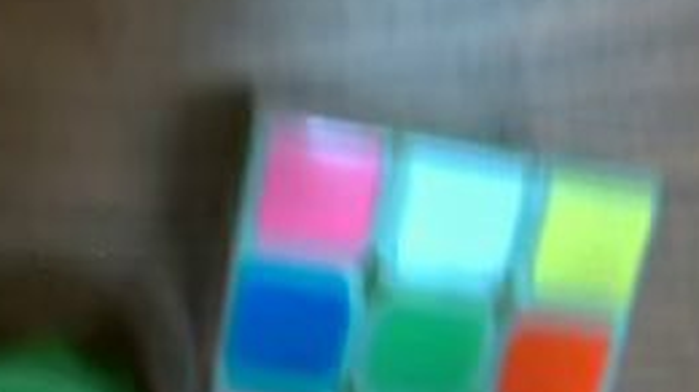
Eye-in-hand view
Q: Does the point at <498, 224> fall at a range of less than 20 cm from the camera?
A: Yep
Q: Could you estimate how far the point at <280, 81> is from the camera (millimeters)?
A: 164 mm
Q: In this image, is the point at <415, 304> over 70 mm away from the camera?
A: Yep
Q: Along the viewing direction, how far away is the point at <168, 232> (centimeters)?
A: 16.7 cm
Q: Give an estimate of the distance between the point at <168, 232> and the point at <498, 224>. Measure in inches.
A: 3.0 in
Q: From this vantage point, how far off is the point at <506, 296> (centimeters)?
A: 11.8 cm
